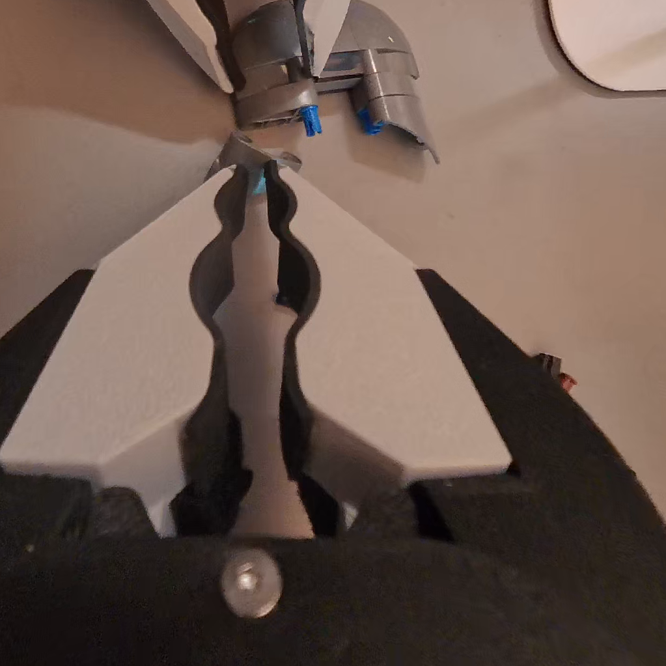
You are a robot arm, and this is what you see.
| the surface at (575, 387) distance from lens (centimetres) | 21 |
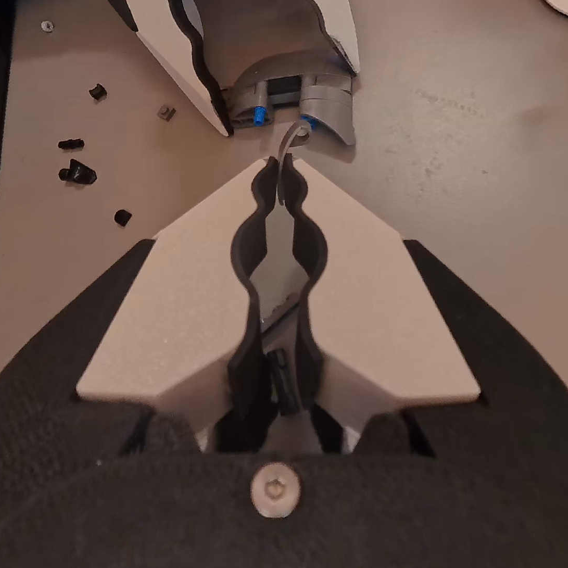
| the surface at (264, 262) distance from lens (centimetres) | 19 |
